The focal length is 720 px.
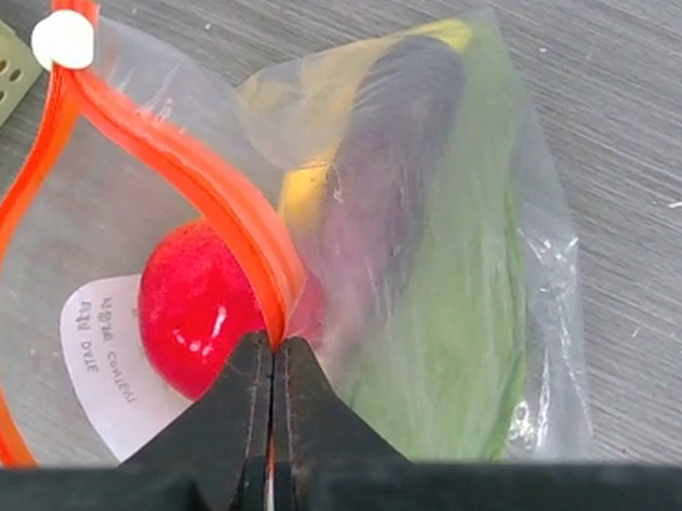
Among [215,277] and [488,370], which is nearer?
[215,277]

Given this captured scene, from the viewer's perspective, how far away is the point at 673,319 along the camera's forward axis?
0.360 metres

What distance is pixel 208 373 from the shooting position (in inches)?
10.34

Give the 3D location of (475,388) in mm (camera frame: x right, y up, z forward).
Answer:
(64, -63, 345)

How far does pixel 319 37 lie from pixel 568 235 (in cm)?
16.4

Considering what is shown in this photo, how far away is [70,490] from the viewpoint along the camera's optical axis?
33 millimetres

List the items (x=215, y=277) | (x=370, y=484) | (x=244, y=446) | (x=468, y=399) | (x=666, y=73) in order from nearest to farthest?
(x=370, y=484) → (x=244, y=446) → (x=215, y=277) → (x=468, y=399) → (x=666, y=73)

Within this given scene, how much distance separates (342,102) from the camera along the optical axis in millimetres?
372

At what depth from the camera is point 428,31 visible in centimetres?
37.6

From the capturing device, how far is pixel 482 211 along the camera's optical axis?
36.0 cm

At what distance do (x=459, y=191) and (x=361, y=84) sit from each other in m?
0.075

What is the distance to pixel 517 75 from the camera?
1.224ft

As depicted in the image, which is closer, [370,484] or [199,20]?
[370,484]

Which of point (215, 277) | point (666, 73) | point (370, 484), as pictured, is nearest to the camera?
point (370, 484)

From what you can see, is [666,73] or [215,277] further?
[666,73]

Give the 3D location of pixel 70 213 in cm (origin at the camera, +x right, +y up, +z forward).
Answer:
(-14.8, 2.3, 38.0)

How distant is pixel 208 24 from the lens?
384mm

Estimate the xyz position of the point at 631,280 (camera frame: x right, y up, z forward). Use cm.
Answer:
(14.3, -1.3, 36.3)

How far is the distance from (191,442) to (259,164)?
29.0 centimetres

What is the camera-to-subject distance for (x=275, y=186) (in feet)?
1.184

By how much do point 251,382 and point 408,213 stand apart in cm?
25.4

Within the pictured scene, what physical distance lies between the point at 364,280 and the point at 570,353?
0.108m

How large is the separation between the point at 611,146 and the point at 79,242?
11.07 inches
